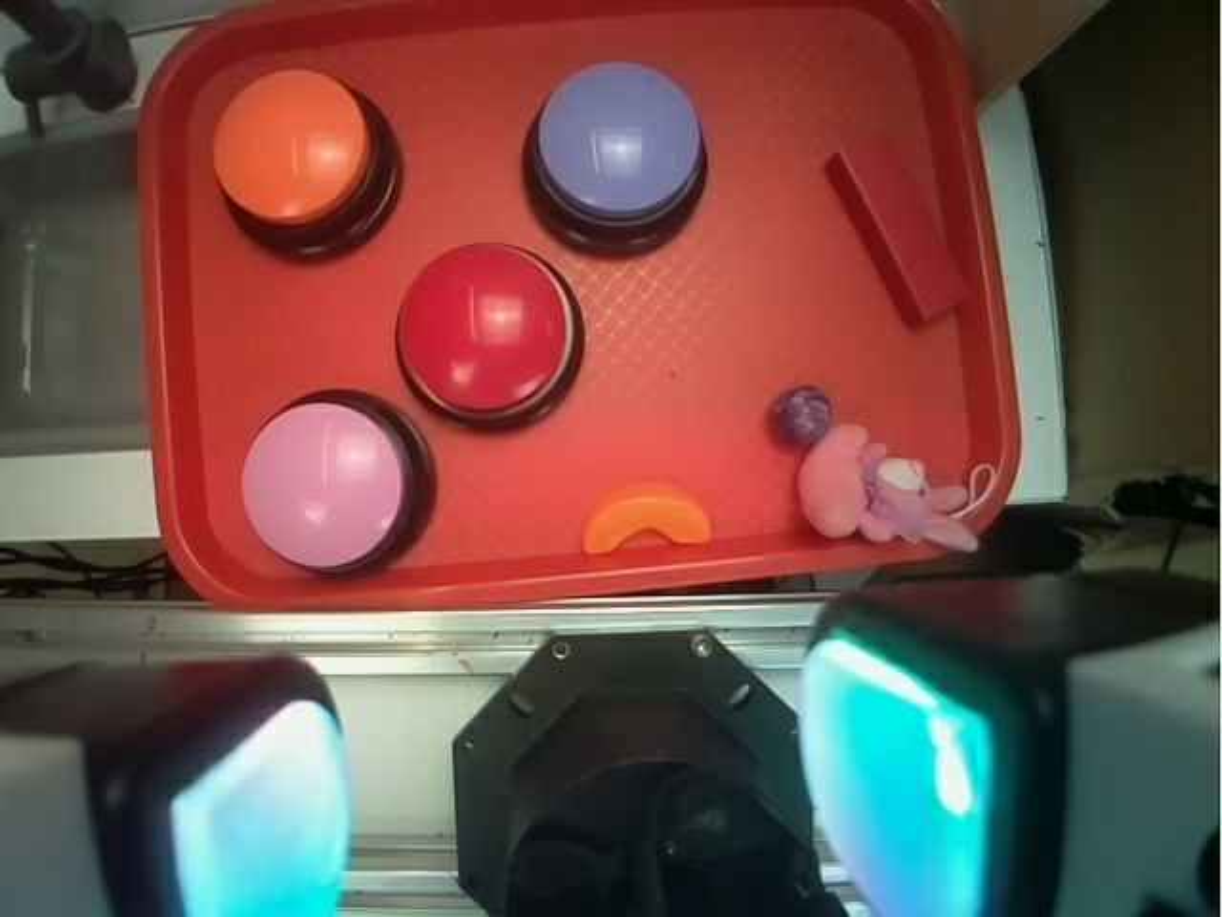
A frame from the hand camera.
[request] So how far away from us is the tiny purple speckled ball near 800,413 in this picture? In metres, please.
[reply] 0.278 metres
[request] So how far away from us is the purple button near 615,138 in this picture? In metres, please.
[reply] 0.269 metres
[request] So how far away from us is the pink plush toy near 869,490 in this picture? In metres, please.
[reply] 0.276 metres
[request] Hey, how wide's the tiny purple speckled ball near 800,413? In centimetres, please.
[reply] 2.6 centimetres
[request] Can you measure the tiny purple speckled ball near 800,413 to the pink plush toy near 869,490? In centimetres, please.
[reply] 4.5 centimetres
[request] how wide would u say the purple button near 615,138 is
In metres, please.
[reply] 0.075 metres
